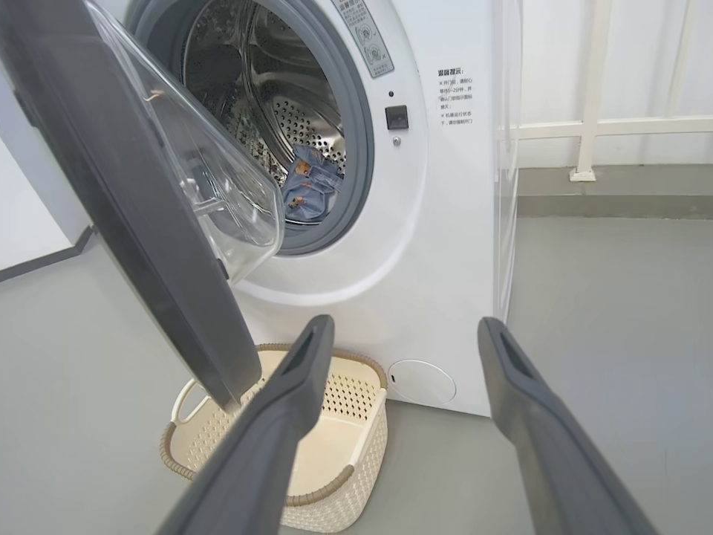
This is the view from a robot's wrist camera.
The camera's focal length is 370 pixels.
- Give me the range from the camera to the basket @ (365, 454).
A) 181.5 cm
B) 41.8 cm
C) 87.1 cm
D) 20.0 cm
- B)
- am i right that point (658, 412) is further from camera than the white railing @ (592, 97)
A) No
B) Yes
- A)
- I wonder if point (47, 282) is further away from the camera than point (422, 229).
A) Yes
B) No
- A)
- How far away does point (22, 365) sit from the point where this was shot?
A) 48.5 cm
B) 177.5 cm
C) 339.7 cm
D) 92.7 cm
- D)
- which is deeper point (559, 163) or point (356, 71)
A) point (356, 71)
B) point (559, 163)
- B)
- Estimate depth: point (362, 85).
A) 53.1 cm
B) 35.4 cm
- B)
